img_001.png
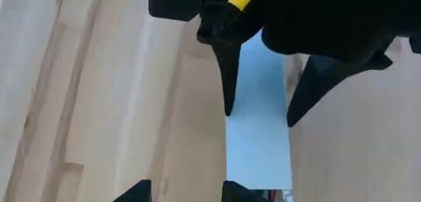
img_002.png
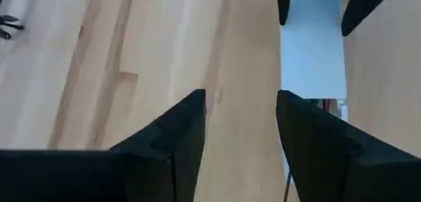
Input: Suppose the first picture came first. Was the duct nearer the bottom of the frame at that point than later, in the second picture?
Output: Yes
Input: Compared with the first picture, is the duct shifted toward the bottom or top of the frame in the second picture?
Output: Top
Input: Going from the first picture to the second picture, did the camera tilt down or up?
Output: Down
